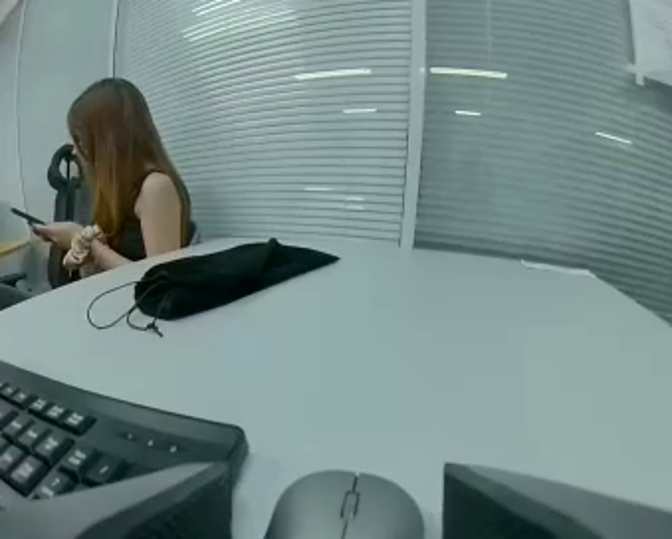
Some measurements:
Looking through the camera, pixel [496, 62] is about 0.588 m away.
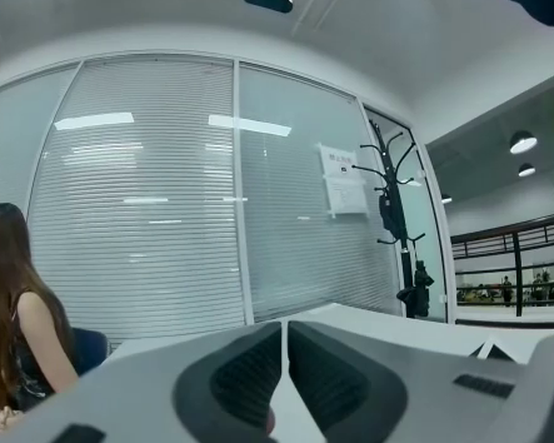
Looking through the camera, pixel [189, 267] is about 0.677 m away.
